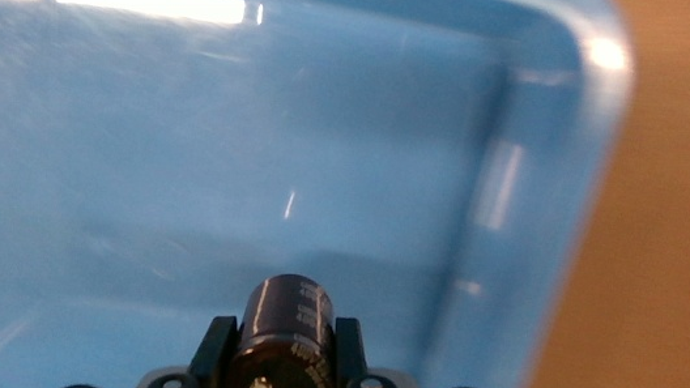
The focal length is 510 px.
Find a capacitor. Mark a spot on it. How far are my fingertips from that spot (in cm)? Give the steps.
Where the fingertips would meet: at (284, 366), depth ≈ 16.4 cm
Capacitor: at (284, 354), depth ≈ 12.5 cm
Ahead = object depth - fingertip depth = 12.5 - 16.4 = -3.9 cm
Right of the fingertips ≈ 0.2 cm
Down from the fingertips ≈ -1.8 cm
Straight-line distance = sqrt(ahead^2 + right^2 + down^2) = sqrt((-3.9)^2 + 0.2^2 + (-1.8)^2) = 4.3 cm
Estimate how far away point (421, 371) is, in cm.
21.4
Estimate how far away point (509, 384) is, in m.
0.19
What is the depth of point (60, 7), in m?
0.18
